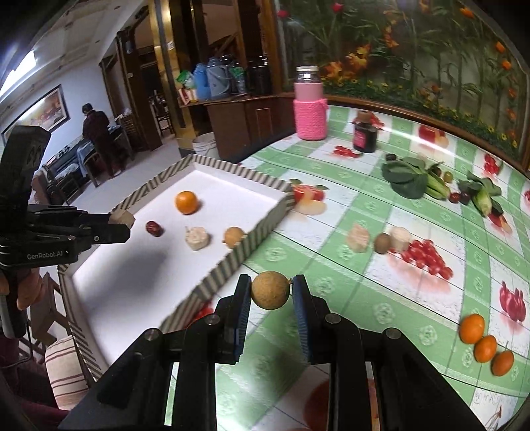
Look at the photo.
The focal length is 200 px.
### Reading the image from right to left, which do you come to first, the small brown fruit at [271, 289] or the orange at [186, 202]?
The small brown fruit

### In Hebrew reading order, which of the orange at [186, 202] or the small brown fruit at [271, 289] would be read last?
The orange

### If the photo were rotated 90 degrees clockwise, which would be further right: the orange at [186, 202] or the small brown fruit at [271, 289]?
The orange

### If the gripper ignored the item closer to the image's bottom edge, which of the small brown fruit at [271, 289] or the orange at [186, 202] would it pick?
The orange

